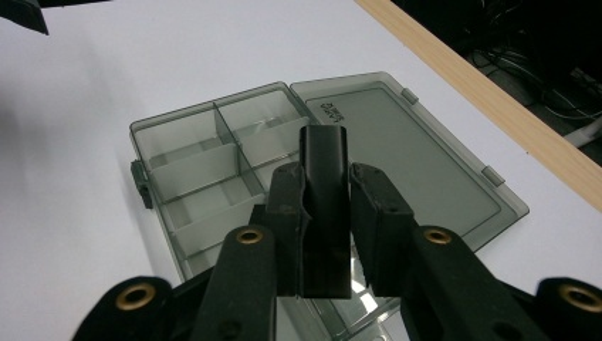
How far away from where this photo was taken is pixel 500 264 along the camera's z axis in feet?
0.794

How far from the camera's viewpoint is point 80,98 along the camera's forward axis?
0.942 feet

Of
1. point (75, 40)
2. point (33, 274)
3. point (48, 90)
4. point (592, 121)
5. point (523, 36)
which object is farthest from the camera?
point (523, 36)

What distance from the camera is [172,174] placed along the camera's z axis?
0.709ft

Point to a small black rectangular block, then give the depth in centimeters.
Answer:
[324,206], 8.9 centimeters

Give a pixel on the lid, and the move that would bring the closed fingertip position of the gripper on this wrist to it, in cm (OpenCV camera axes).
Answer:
(403, 158), offset (8.8, -1.7, 17.7)

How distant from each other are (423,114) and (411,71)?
0.082 meters

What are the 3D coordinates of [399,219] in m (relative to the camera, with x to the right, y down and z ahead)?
(0.022, 0.011, 0.070)

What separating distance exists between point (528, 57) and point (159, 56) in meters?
1.878

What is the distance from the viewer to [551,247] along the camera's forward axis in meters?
0.257

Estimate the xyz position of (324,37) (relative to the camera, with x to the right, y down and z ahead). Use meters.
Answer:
(0.031, -0.170, 0.396)

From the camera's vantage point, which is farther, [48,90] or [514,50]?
[514,50]

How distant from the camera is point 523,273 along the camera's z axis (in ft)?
0.788

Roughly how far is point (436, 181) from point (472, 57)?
1610mm

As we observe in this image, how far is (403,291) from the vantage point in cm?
7.2

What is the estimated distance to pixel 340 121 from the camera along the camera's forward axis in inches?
11.82

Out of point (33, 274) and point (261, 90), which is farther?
point (261, 90)

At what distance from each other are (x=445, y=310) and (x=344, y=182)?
0.155ft

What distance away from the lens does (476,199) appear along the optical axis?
272mm
